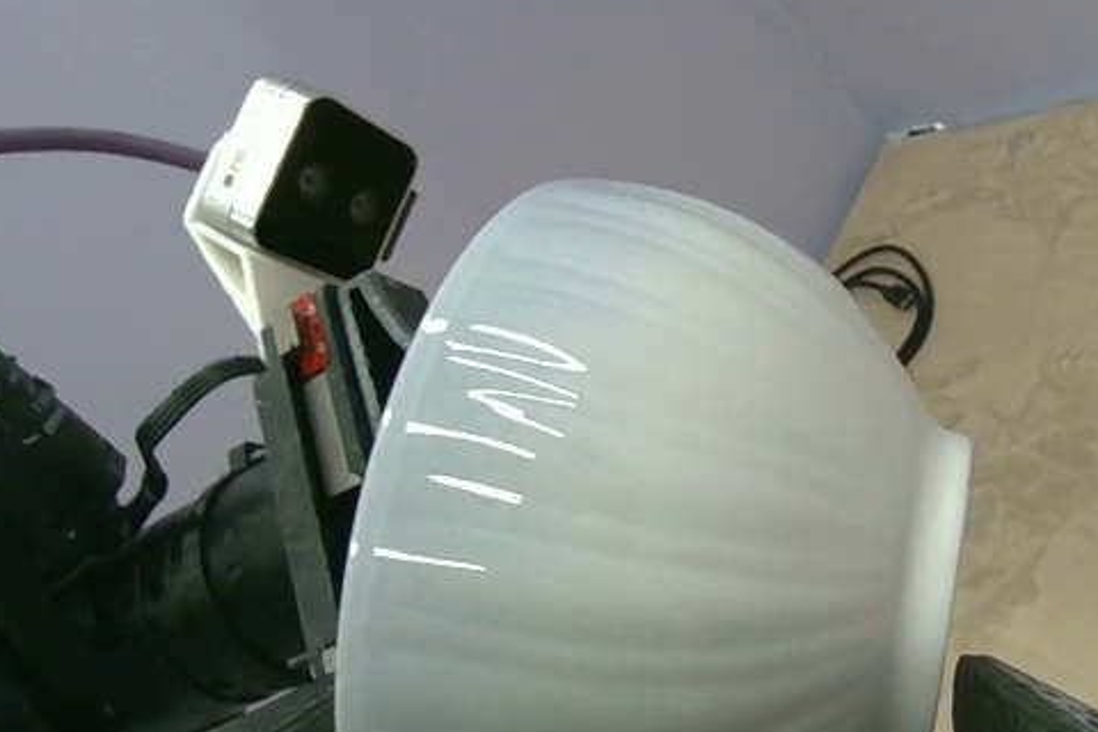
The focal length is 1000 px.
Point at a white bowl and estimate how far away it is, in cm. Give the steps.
Location: (646, 600)
Opposite edges: (356, 531), (947, 615)
Apparent size = √((947 - 356)² + (615 - 531)²) = 597 px
Physical size ≈ 6.9 cm
Distance = focal length × physical size / apparent size = 1000 × 6.9 / 597 = 11.6 cm
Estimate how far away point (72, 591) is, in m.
0.241
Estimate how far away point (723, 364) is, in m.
0.114
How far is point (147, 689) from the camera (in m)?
0.250
